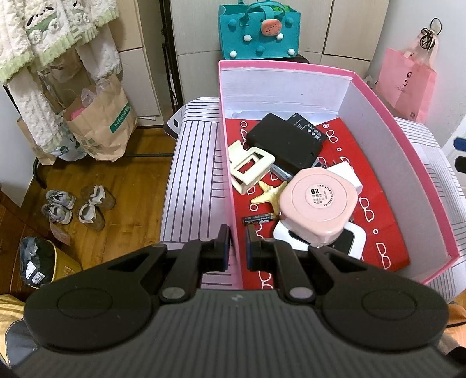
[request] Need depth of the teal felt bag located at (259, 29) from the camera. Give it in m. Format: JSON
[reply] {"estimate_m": 0.635}
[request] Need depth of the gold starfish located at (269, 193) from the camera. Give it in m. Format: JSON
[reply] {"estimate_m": 0.246}
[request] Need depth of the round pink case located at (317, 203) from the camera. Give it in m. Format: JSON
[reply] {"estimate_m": 0.198}
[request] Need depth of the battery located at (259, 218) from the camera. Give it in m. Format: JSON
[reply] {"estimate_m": 0.233}
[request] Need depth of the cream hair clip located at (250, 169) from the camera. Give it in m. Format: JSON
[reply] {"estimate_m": 0.245}
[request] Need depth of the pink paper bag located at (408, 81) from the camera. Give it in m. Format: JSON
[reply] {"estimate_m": 0.653}
